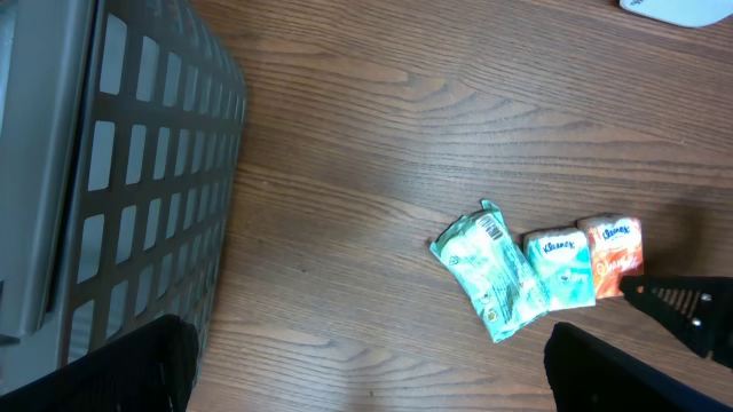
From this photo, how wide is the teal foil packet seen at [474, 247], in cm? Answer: ~6.5 centimetres
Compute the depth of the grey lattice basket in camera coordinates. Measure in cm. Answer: ~16.7 centimetres
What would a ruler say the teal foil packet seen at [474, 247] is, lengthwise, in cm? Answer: ~11.7 centimetres
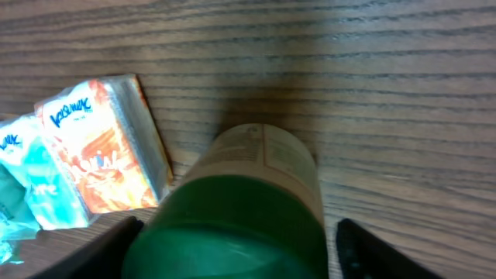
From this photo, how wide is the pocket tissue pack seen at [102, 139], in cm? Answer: ~5.8 centimetres
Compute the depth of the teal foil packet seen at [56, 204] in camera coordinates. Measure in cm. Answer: ~15.2 centimetres
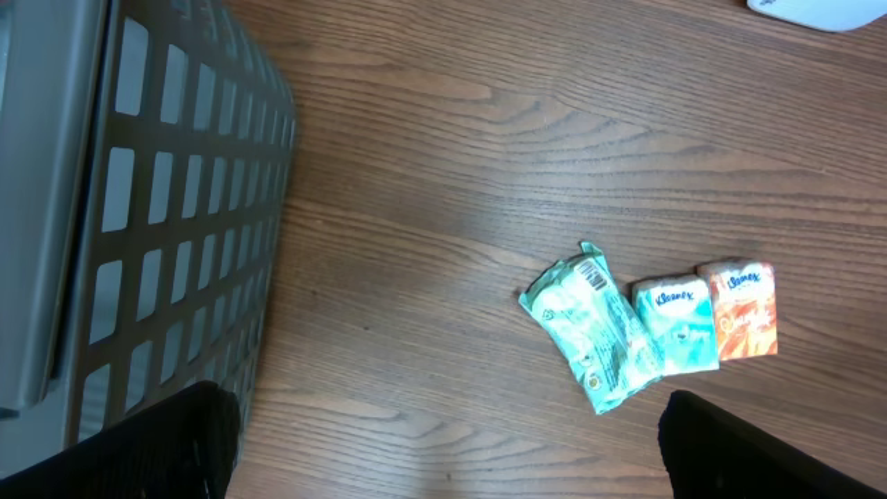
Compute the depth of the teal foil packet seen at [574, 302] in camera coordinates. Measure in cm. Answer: ~35.8 centimetres
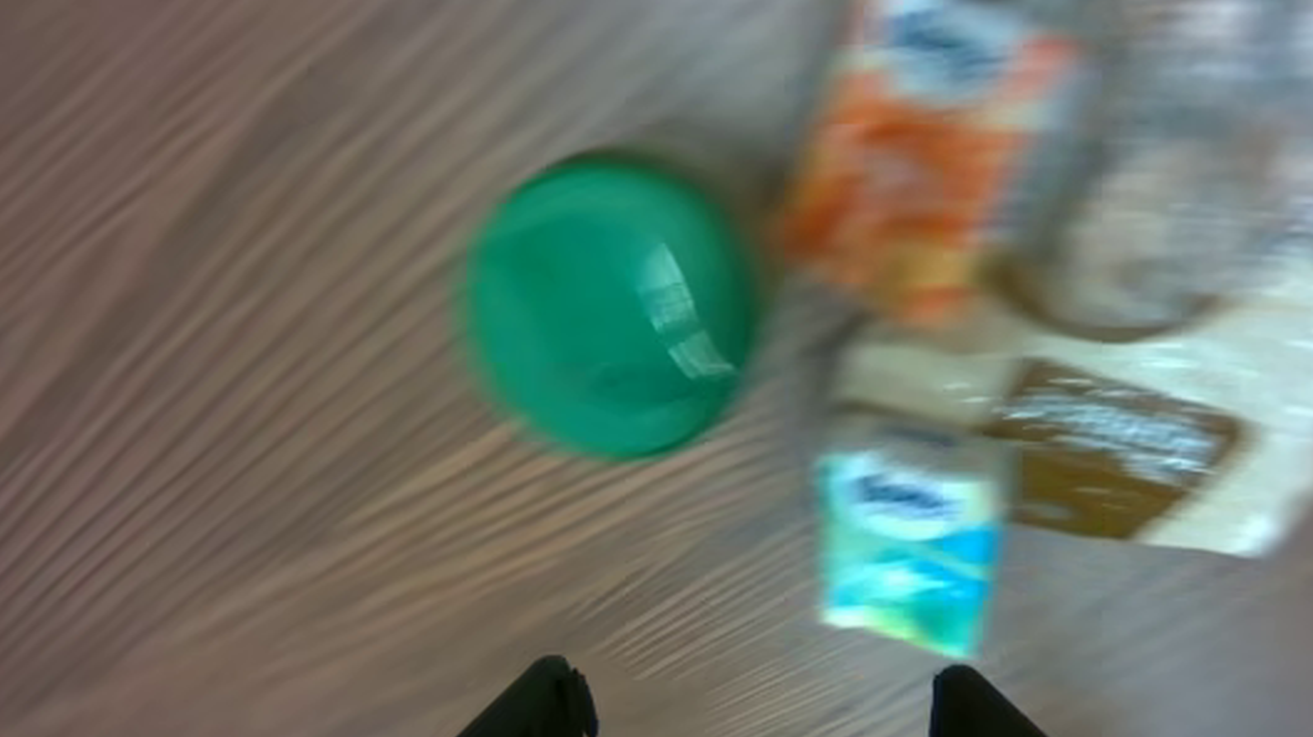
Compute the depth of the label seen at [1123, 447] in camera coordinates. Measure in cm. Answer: ~23.0 centimetres
